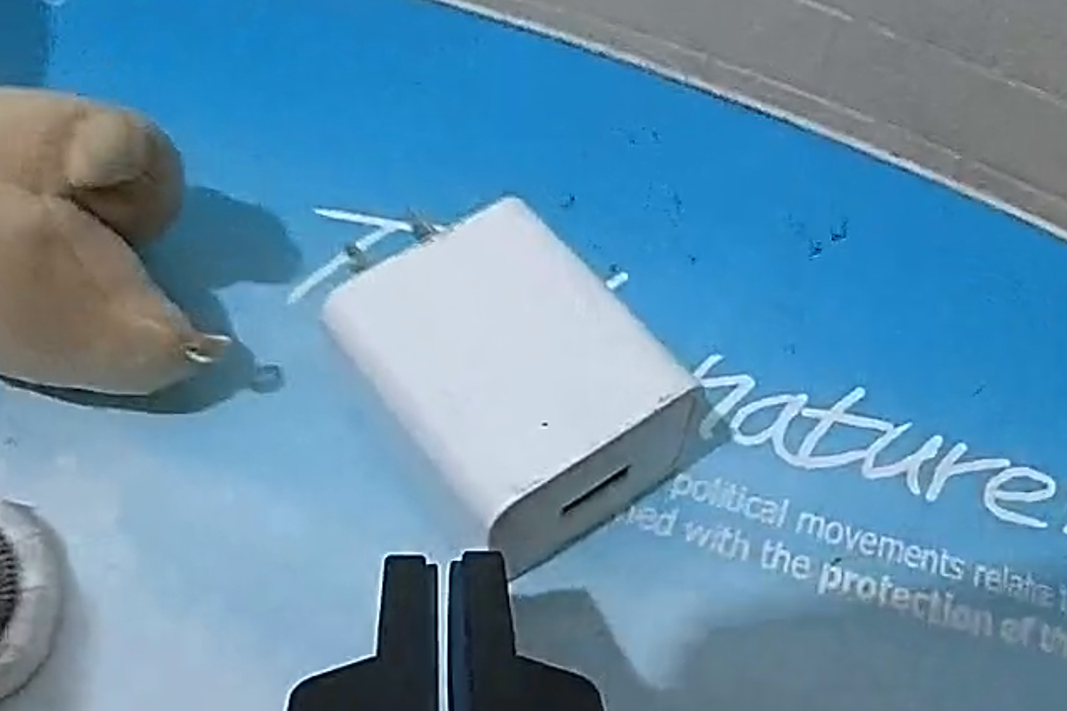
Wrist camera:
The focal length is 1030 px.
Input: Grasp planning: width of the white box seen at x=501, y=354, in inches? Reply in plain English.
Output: Something like 2.1 inches.
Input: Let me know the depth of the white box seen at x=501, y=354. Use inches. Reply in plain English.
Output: Depth: 6.0 inches.
